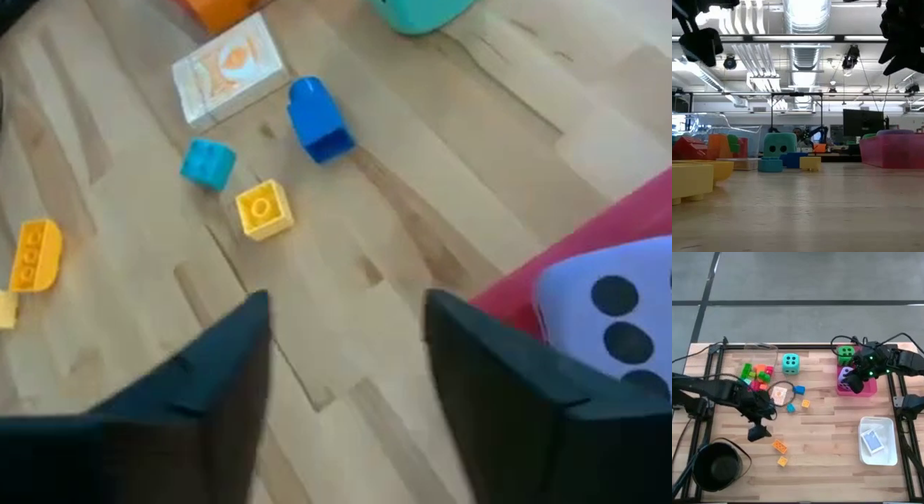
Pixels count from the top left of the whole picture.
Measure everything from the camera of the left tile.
Measured left/right from the fingertips, the purple die at (661, 316) sits 126 mm to the right.
